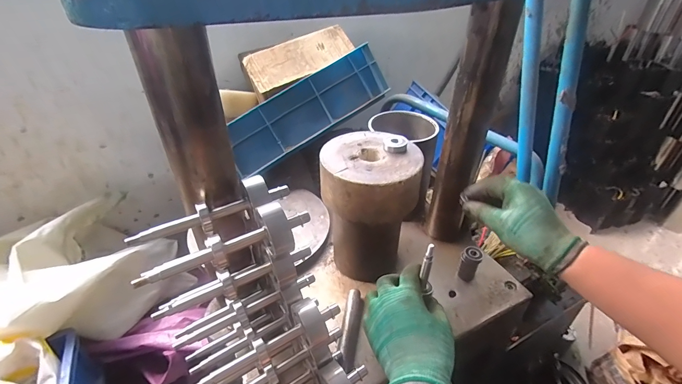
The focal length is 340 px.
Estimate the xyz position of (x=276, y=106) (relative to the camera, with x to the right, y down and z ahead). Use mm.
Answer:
(-135, -178, 714)

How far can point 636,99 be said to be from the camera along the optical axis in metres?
1.25

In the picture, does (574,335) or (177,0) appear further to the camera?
(574,335)

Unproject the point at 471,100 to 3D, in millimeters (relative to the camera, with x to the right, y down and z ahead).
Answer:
(189, -133, 499)

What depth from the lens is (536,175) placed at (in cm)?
71.6

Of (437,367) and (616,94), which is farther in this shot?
(616,94)

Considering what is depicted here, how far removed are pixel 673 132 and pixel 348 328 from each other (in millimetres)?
1517

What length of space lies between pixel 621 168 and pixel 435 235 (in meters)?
1.12

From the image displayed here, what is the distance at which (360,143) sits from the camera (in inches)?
20.67

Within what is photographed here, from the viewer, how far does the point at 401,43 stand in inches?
40.80

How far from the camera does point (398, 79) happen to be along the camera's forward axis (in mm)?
1126

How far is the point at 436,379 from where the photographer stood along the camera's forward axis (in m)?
0.36

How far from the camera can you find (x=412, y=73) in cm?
107.5

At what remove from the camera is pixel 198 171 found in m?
0.35

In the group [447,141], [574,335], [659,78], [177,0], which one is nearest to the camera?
[177,0]

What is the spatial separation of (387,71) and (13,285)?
1.07m

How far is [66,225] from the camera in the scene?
2.477 feet

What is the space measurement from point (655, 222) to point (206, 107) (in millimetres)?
1792

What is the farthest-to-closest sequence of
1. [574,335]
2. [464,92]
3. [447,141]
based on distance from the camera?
[574,335]
[447,141]
[464,92]

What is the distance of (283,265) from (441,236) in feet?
1.29

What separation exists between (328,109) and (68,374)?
2.287 ft

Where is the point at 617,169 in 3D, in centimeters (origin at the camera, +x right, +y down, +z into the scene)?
(106.0, -8.5, 131.9)

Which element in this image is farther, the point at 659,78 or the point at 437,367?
the point at 659,78
